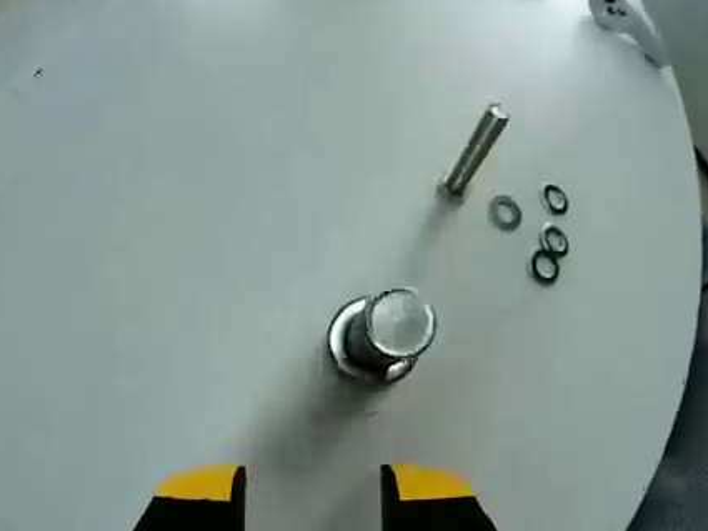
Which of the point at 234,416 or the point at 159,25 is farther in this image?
the point at 159,25

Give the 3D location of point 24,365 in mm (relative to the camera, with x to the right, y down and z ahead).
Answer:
(-190, 51, 132)

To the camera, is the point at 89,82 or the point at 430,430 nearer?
the point at 430,430

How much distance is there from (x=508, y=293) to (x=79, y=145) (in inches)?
10.92

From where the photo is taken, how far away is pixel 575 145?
20.3 cm

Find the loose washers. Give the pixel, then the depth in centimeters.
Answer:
(557, 242), 17.7 centimeters

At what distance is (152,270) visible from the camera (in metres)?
0.155

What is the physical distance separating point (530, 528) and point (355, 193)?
199mm

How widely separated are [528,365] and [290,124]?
0.582 feet

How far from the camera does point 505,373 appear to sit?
0.504 ft

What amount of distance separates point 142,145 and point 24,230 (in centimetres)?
10.2

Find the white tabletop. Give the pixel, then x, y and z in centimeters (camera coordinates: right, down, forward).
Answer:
(119, 205), at (-12.9, -3.8, 16.4)

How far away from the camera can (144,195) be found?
0.167 meters

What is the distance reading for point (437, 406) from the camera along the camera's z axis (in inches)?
5.78

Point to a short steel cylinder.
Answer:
(380,333)

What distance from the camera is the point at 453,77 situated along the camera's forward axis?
20.8 cm

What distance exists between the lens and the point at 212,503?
0.225ft

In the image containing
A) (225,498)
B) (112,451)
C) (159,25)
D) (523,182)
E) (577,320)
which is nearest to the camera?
(225,498)

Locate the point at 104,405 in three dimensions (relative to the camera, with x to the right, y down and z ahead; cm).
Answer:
(-12.3, 6.7, 13.2)

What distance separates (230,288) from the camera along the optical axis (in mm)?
155

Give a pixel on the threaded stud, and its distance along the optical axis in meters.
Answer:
(473, 150), 0.139 meters
